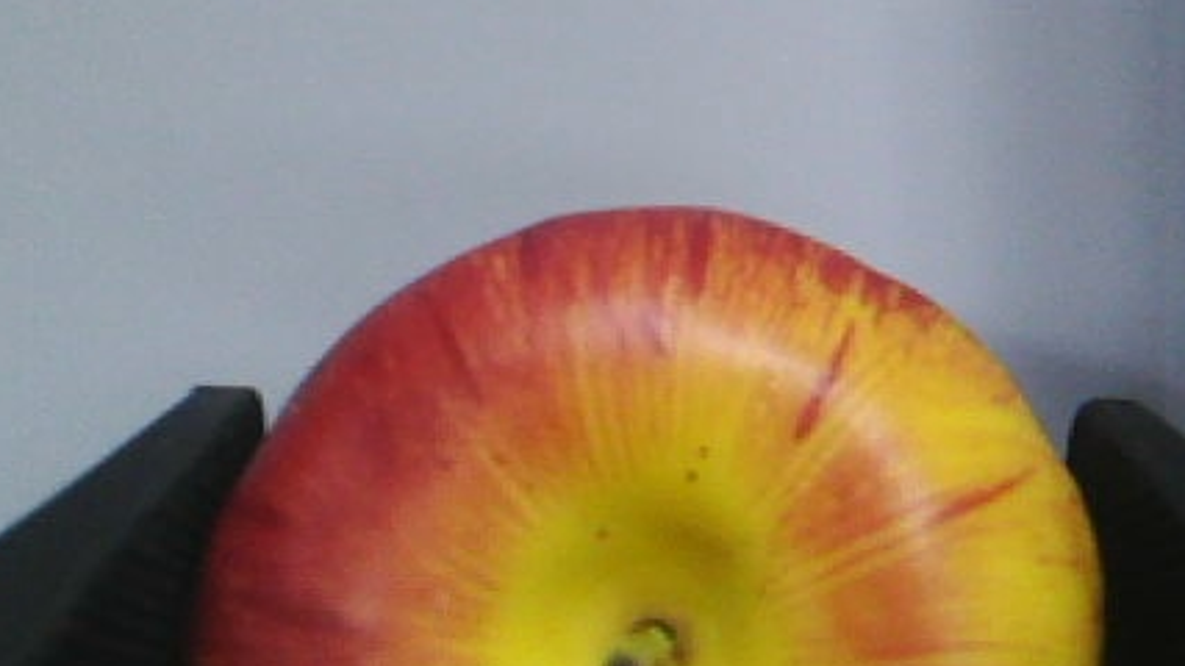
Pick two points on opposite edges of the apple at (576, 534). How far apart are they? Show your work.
Physical span ≈ 6.1 cm
Endpoints: (217, 534), (1089, 534)
Span in the image = 1089 - 217 = 872 px
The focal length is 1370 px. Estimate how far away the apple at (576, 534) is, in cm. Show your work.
Distance from the camera = focal length × physical span / span in the image = 1370 × 6.1 / 872 = 9.6 cm
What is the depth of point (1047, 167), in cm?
16.8
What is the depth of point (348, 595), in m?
0.10
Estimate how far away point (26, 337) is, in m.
0.20
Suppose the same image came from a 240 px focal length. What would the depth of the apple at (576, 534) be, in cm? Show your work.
Distance from the camera = focal length × physical span / span in the image = 240 × 6.1 / 872 = 1.7 cm
